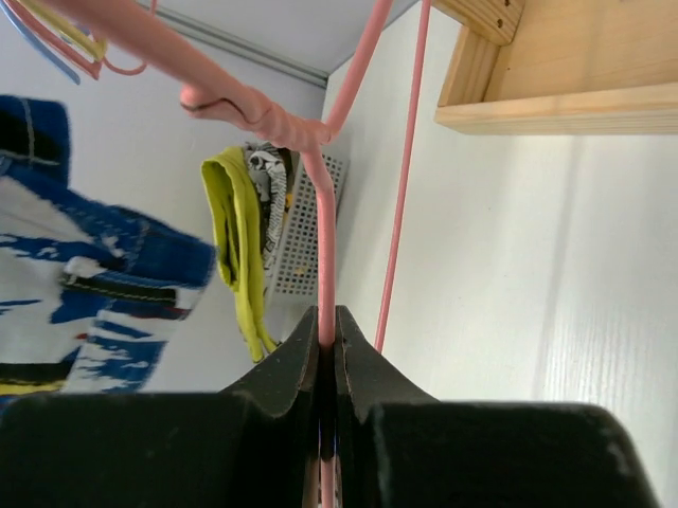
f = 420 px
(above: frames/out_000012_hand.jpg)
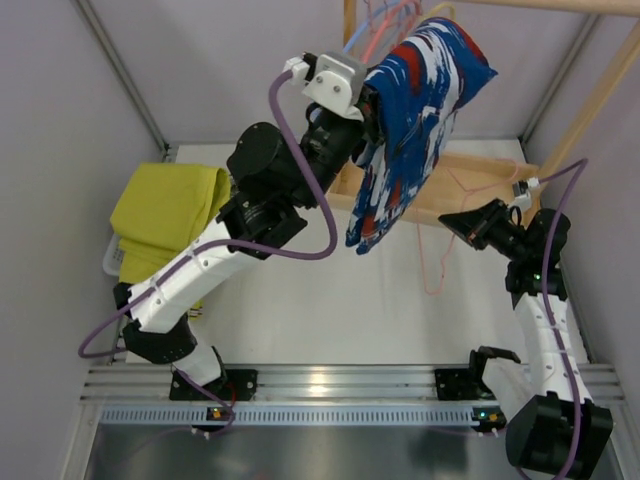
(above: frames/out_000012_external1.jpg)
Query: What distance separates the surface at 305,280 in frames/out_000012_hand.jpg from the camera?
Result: 72.8 cm
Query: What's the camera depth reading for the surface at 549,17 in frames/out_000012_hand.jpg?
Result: 39.4 cm
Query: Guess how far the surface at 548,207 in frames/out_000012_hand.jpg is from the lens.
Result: 36.3 cm
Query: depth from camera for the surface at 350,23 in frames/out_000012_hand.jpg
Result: 76.7 cm
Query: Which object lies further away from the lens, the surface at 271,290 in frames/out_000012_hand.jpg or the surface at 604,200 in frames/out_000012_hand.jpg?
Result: the surface at 271,290 in frames/out_000012_hand.jpg
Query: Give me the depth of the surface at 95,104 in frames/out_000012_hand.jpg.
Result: 80.2 cm
